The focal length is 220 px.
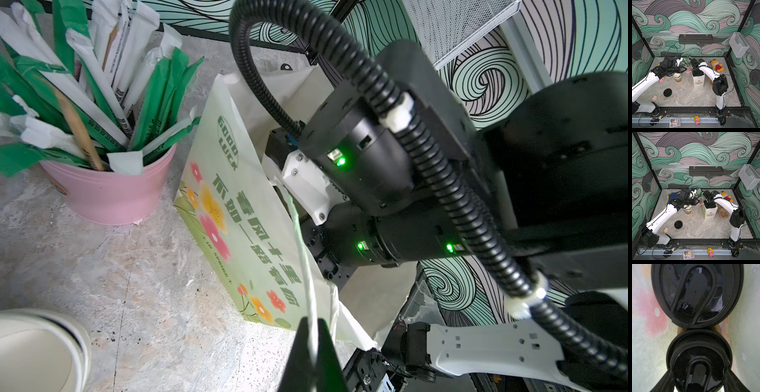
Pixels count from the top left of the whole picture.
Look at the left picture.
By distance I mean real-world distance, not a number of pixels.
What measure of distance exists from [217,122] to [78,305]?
268mm

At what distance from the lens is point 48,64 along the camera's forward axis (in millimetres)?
146

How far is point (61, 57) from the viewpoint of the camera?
0.166 meters

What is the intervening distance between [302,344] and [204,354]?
1.035 ft

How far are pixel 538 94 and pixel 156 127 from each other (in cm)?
28.3

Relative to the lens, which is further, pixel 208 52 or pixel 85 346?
pixel 208 52

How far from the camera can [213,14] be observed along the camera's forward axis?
487 millimetres

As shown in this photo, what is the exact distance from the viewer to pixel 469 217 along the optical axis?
0.271 feet

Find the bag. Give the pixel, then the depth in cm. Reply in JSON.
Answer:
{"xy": [230, 203], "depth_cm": 20.3}

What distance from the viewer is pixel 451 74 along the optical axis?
0.531m

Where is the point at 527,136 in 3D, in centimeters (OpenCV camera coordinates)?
(10.4, -2.9, 10.4)

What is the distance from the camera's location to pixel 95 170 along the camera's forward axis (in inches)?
6.84

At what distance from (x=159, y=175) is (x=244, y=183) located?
0.114 metres

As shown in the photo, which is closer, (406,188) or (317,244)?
(406,188)

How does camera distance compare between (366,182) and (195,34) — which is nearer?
(366,182)

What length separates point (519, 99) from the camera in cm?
47.0

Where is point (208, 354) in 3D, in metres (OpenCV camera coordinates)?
(-0.143, 0.203, 0.312)

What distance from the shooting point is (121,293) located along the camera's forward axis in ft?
0.908
